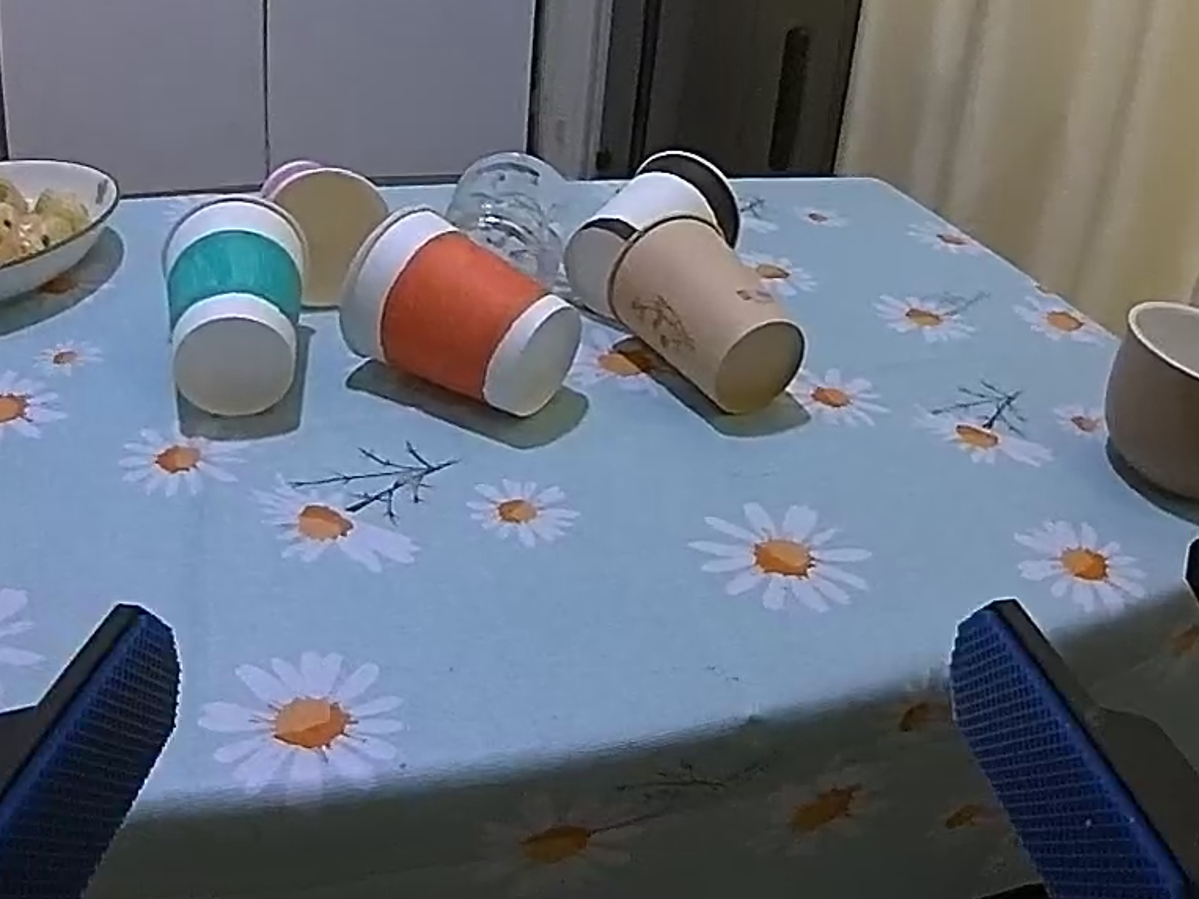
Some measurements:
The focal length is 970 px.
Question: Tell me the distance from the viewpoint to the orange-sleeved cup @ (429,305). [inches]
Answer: 16 inches, roughly.

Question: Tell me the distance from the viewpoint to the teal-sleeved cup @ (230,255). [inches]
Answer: 16 inches, roughly.

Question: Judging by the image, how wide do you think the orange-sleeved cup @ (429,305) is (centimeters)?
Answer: Something like 6 centimeters.

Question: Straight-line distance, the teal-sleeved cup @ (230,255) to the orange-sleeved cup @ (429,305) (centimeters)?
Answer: I get 9 centimeters.

